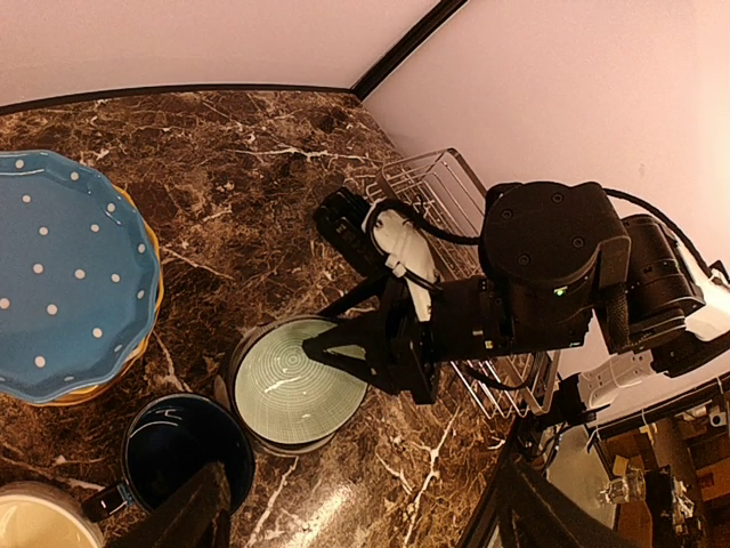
you're the gripper. is the blue dotted plate at x=80, y=267 less than 40 cm from your fingertips? (yes/no)
yes
